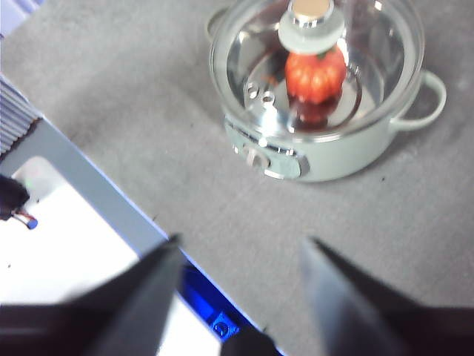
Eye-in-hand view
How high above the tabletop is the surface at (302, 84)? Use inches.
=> 3.7 inches
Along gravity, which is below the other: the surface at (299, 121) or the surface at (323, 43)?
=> the surface at (299, 121)
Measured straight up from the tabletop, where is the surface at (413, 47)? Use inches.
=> 5.1 inches
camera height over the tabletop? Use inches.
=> 17.8 inches
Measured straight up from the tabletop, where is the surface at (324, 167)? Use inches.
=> 2.8 inches
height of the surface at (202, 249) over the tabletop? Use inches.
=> 0.0 inches
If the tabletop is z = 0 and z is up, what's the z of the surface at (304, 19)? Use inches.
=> 7.5 inches
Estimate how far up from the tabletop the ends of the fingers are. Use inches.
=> 12.6 inches
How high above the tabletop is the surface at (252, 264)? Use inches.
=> 0.0 inches
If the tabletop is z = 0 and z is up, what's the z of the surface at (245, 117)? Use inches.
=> 5.1 inches
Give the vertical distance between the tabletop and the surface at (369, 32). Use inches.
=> 3.5 inches
